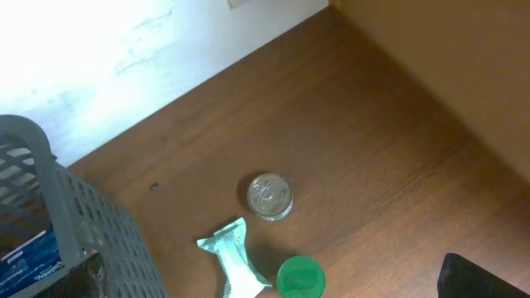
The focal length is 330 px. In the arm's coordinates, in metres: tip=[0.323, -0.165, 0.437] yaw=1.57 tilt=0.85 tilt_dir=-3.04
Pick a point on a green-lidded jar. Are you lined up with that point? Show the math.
Green-lidded jar: pixel (301, 273)
Where the gripper would land if lowered vertically: (306, 288)
Offset right in the image ≈ -0.006 m
Offset up in the image ≈ 0.019 m
Image right, in the arm's axes = (cos(yaw), sin(yaw)) = (cos(1.57), sin(1.57)) = (0.001, 1.000)
Image up, in the arm's axes = (-sin(yaw), cos(yaw)) = (-1.000, 0.001)
Move = offset right × image right + offset up × image up = -0.006 × (0.001, 1.000) + 0.019 × (-1.000, 0.001) = (-0.019, -0.006) m
New position = tip + move = (0.323, -0.165) + (-0.019, -0.006) = (0.304, -0.171) m
Distance to move = √((-0.019)² + (-0.006)²) = 0.01992 m
Lined up (within 0.02 m)? 0.01992 < 0.02, so yes
